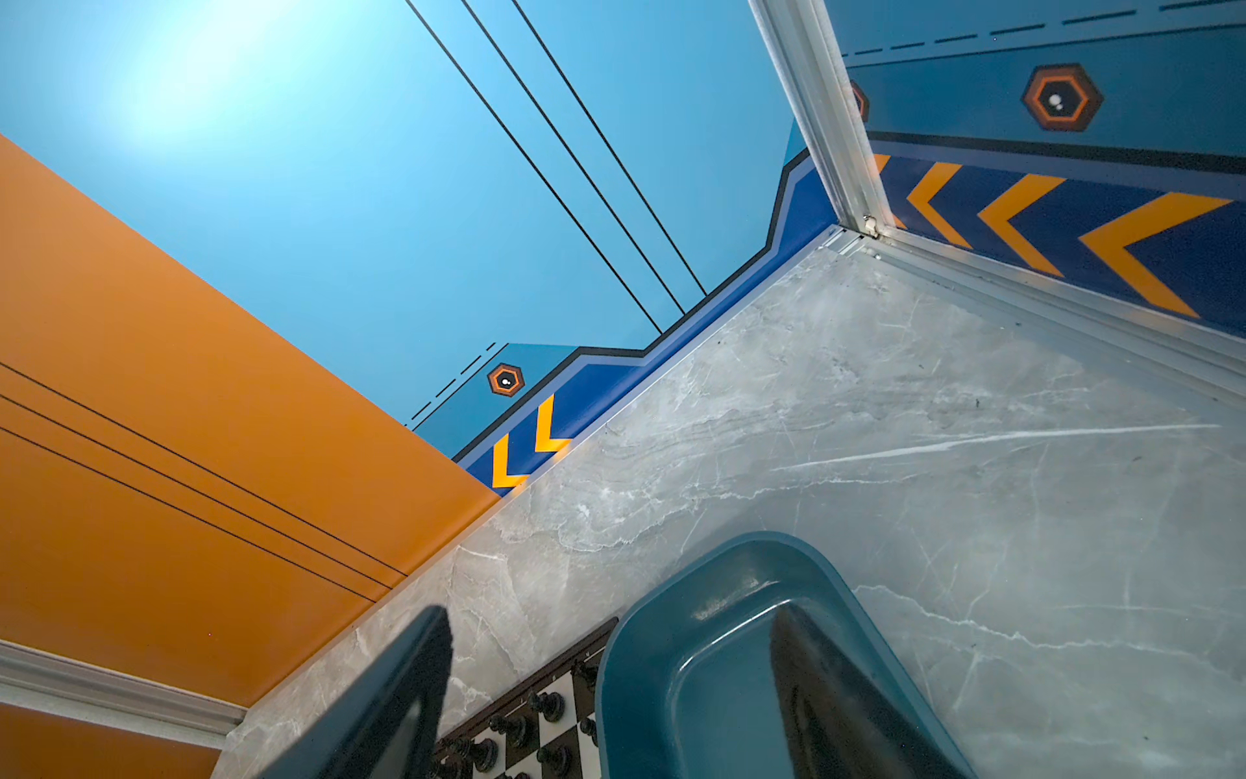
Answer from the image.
Is it true that the hexagon badge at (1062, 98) is anywhere but the right half of the image?
No
Would a leftward swipe starting at the black chessman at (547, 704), as seen by the camera, head toward the hexagon badge?
No
